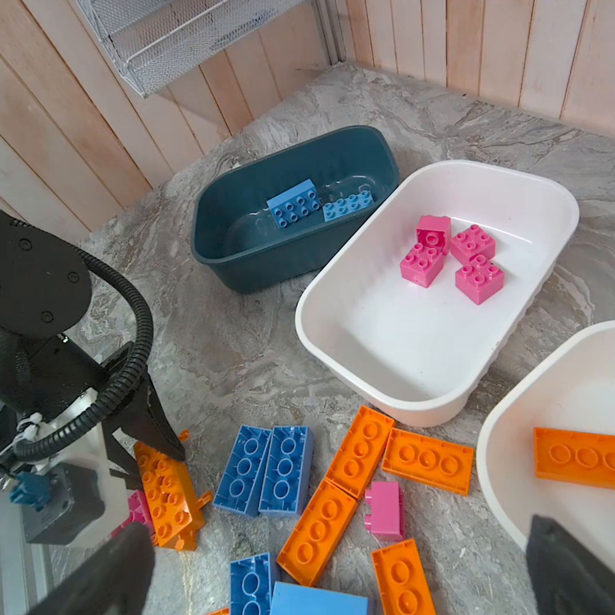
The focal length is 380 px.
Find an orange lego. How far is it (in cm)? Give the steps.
Position in the image: (574, 456)
Edge pixels: (589, 485), (594, 433)
Size in the image = sqrt((594 - 589)**2 + (485 - 433)**2) = 52 px
Physical size ~ 3.4 cm
Depth = focal length * physical size / size in the image = 380 * 3.4 / 52 = 24.8 cm
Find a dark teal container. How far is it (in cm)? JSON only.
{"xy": [257, 254], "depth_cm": 40.3}
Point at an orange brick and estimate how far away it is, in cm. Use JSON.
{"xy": [432, 461], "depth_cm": 29.1}
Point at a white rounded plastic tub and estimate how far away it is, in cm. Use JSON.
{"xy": [409, 342], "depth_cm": 36.2}
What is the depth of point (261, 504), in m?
0.294
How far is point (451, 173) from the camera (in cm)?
39.5
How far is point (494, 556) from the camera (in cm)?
25.7
